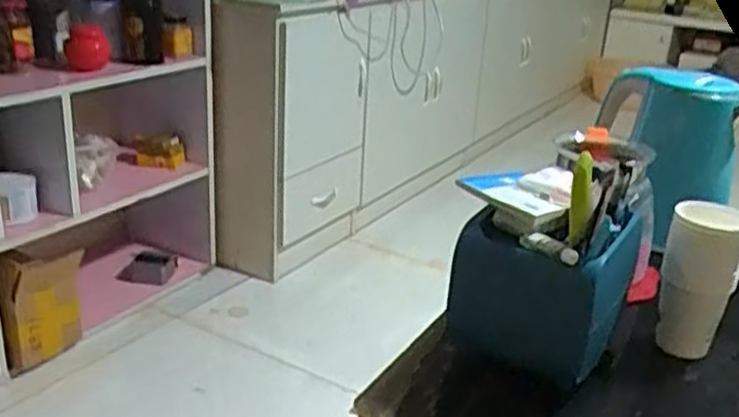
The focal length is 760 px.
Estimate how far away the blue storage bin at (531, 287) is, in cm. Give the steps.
Endpoints: (447, 296), (625, 296)
Physical span ≈ 18.1 cm
Span in the image = 625 - 447 = 178 px
Distance = focal length * physical span / span in the image = 760 * 18.1 / 178 = 77.3 cm
